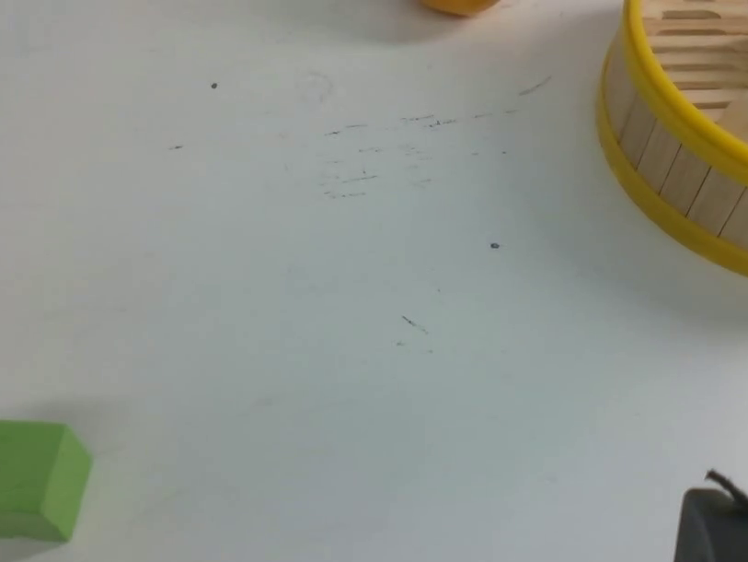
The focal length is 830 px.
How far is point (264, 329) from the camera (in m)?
0.367
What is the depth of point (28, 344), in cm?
35.3
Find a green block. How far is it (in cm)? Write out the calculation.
Location: (22, 466)
Endpoints: (13, 536), (21, 421)
Size in pixels = sqrt((21 - 13)^2 + (536 - 421)^2) = 115 px
True size ≈ 4.2 cm
Distance from the camera = focal length * true size / size in pixels = 830 * 4.2 / 115 = 30.3 cm
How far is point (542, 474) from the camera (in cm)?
34.2
